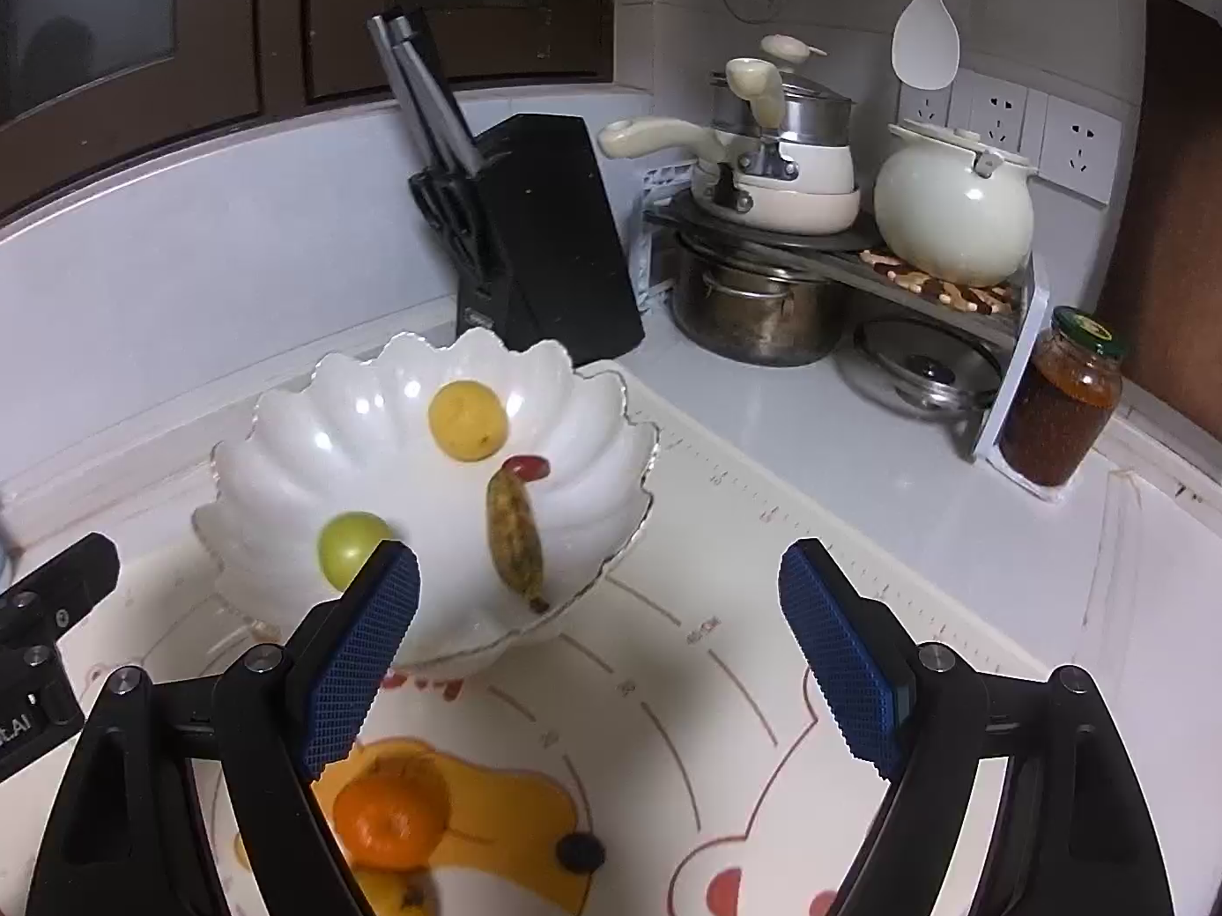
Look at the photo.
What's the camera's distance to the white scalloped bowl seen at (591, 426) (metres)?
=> 0.375 metres or so.
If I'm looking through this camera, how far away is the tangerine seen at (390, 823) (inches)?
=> Around 6.2 inches.
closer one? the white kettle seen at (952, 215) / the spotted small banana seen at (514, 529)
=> Going with the spotted small banana.
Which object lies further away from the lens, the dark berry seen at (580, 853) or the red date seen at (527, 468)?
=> The red date sits farther back.
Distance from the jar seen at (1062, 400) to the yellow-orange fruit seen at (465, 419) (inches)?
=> That's roughly 18.5 inches.
